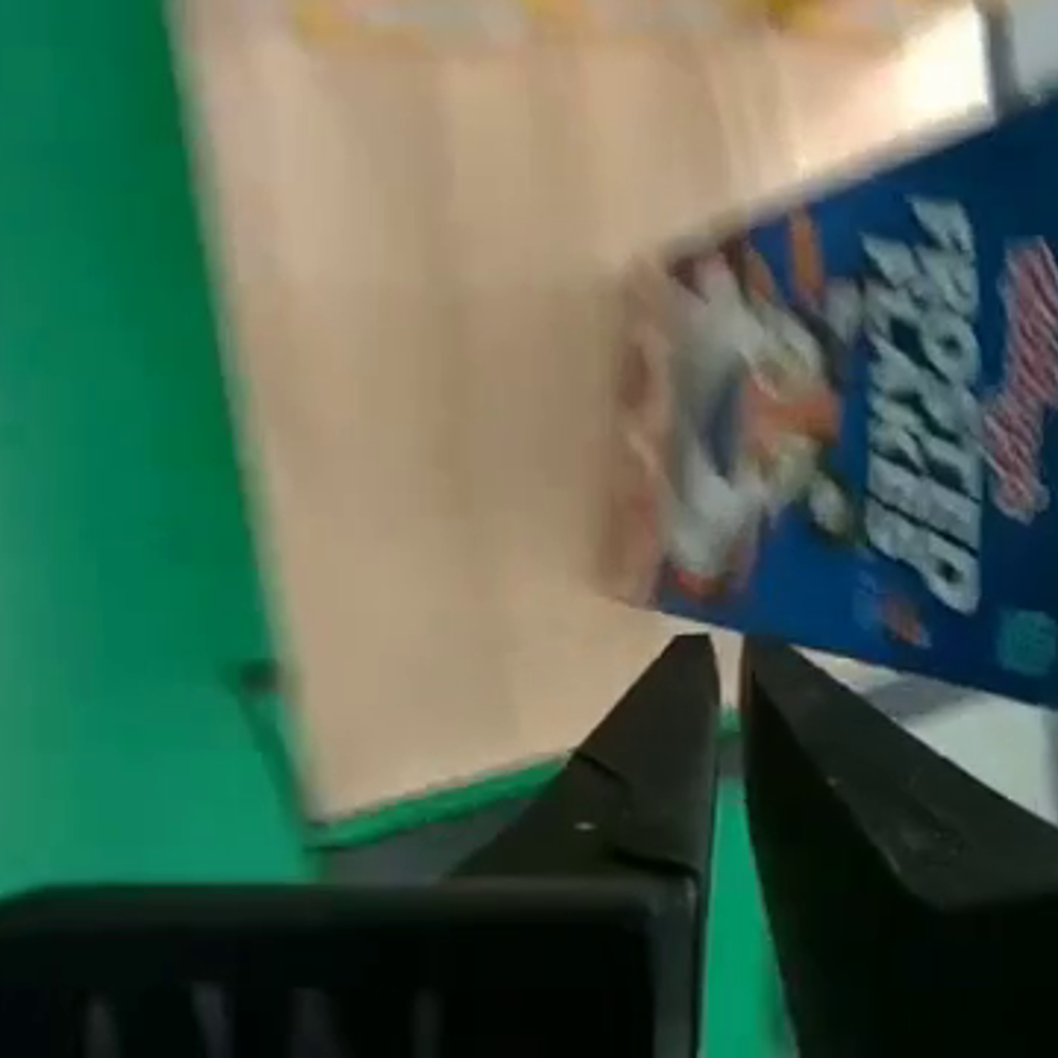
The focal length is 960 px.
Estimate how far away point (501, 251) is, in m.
0.196
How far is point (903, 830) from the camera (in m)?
0.063
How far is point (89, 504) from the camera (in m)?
0.289
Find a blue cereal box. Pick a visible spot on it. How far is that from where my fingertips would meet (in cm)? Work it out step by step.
Where the fingertips would meet: at (745, 688), depth ≈ 10.9 cm
Blue cereal box: at (971, 398), depth ≈ 12.0 cm
Ahead = object depth − fingertip depth = 12.0 − 10.9 = 1.1 cm
Right of the fingertips ≈ 2.9 cm
Down from the fingertips ≈ -3.5 cm
Distance = √(ahead² + right² + down²) = √(1.1² + 2.9² + (-3.5)²) = 4.7 cm
